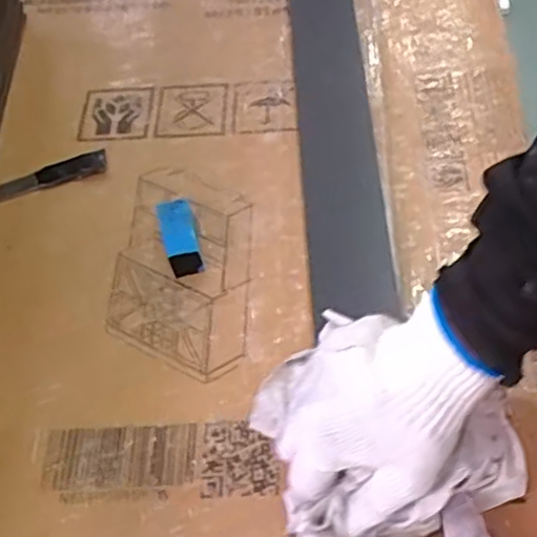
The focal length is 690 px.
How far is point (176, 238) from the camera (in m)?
0.519
